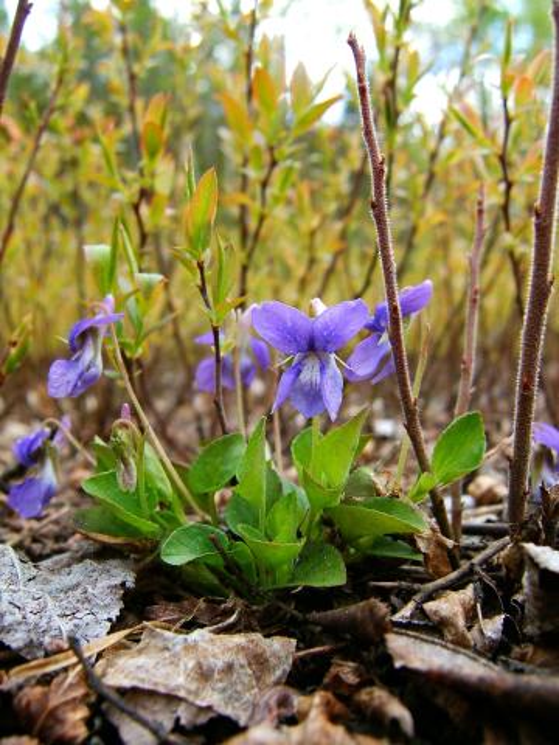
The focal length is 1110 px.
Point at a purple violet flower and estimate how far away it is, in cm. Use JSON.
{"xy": [309, 351], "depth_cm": 21.8}
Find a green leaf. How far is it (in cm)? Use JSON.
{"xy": [255, 472], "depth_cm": 21.7}
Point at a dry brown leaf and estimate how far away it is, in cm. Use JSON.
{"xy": [204, 668], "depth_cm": 19.5}
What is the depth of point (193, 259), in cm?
22.3
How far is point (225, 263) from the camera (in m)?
0.223
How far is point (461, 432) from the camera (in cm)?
21.7
